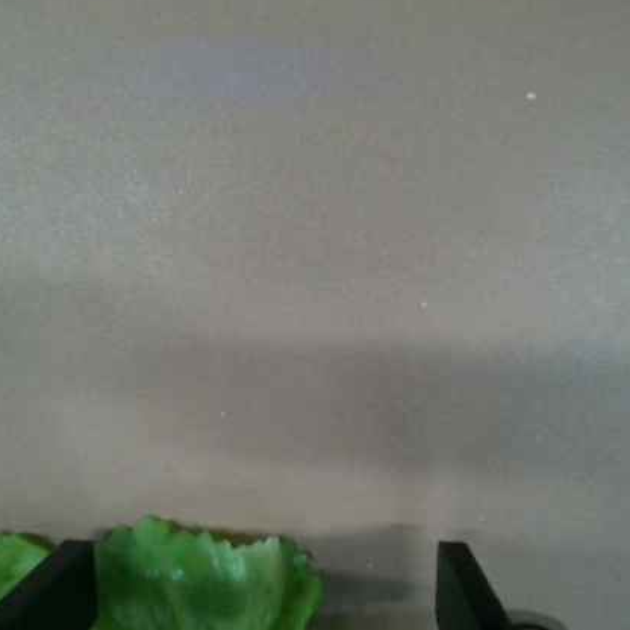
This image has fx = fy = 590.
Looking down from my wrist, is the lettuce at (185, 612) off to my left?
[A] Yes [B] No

[A] Yes

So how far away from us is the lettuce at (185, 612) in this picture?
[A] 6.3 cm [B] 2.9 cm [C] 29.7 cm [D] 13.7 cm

[D] 13.7 cm

